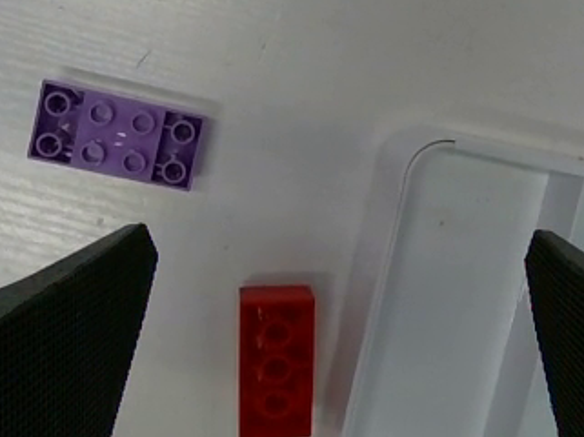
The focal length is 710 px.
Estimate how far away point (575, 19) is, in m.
0.329
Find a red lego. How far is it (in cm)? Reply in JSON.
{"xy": [273, 361], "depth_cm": 30.6}
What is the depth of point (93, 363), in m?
0.117
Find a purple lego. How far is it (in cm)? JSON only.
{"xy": [117, 132], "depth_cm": 28.0}
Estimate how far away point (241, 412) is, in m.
0.301
